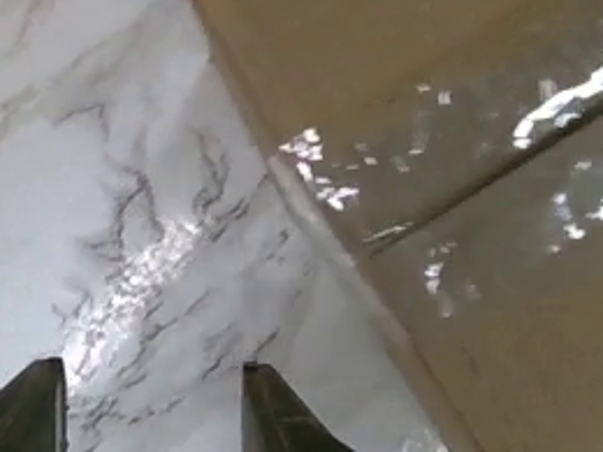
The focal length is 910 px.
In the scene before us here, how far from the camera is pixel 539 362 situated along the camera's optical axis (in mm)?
199

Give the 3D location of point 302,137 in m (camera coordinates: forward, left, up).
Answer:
(0.199, 0.000, 0.019)

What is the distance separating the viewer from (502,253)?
20.0 cm

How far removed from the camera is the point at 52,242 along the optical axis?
30.0 centimetres

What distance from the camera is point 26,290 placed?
0.982 feet

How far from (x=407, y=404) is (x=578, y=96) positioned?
13.3 cm

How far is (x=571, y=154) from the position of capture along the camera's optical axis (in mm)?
201

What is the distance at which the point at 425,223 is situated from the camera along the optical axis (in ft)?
0.656

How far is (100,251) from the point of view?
0.300m

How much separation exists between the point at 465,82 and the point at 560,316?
0.054 metres

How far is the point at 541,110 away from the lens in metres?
0.202

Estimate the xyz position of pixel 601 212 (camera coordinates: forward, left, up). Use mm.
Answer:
(201, -63, 3)

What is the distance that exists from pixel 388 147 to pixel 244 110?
0.112 ft

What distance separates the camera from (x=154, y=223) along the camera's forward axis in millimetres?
301

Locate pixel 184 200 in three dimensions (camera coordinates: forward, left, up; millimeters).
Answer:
(302, 40, 8)

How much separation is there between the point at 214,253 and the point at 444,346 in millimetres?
120

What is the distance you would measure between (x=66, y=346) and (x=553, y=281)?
0.168 metres
